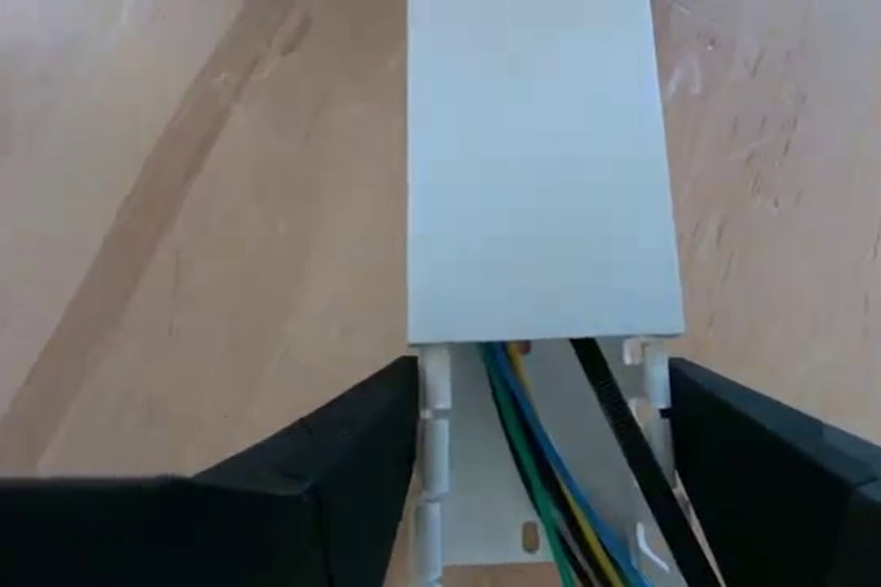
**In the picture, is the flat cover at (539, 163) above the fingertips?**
Yes.

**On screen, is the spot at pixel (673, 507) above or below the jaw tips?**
In the photo, the spot at pixel (673, 507) is below the jaw tips.

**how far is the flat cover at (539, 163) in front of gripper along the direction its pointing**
Still 0.6 cm.

